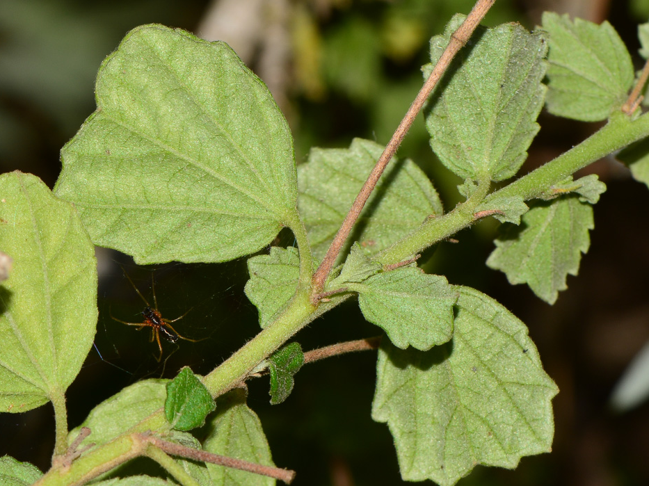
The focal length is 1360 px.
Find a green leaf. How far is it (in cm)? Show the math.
Position in the image: (180, 153)
Edges: (124, 38), (234, 258)
Size in the image = sqrt((234 - 124)**2 + (258 - 38)**2) = 246 px
Real size ~ 1.6 cm
Depth = focal length * real size / size in the image = 1360 * 1.6 / 246 = 8.8 cm
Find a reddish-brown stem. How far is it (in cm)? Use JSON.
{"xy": [419, 102], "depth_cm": 8.7}
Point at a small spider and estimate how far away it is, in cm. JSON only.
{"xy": [156, 322], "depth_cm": 10.0}
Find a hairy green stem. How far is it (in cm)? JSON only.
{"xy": [190, 484], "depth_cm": 8.5}
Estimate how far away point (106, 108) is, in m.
0.091
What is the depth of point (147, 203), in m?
0.091
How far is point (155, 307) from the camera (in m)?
0.101
